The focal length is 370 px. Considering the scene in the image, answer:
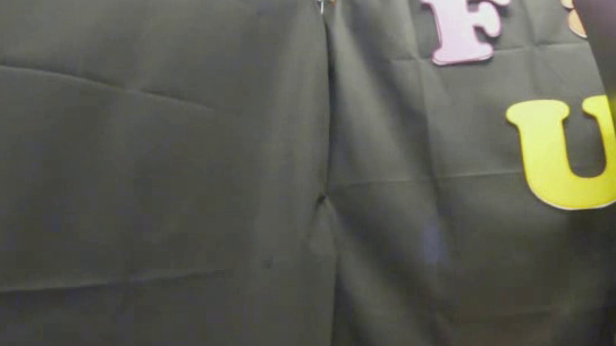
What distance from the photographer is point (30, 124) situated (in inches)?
19.19

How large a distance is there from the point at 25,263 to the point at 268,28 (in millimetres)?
956

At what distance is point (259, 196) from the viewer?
0.878 m

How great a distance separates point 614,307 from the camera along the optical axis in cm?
60.4

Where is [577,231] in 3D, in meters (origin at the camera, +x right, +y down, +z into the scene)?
(0.665, 0.148, 0.704)

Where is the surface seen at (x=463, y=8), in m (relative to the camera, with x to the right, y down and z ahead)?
(0.489, -0.627, 0.998)

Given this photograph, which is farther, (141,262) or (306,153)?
(306,153)

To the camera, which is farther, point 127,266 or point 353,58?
point 353,58

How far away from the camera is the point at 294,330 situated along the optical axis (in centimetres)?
85.3

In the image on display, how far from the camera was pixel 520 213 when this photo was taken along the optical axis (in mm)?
799

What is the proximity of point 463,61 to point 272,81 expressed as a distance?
1.848 ft

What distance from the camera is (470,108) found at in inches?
36.41

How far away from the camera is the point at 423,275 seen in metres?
0.909

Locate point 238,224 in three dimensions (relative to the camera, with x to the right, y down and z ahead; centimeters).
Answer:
(-15.9, 13.0, 81.0)

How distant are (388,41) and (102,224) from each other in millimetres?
1021

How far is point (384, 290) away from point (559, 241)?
20.08 inches

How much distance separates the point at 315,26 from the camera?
1.234 m

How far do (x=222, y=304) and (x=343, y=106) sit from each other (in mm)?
750

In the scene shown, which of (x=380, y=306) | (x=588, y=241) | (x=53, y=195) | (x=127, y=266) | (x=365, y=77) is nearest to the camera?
(x=53, y=195)

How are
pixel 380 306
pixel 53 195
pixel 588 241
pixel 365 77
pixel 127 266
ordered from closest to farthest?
pixel 53 195 < pixel 127 266 < pixel 588 241 < pixel 380 306 < pixel 365 77

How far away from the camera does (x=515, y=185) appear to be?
0.817 meters

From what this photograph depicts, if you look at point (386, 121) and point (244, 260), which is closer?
point (244, 260)

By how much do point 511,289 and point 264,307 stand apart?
62.8 centimetres
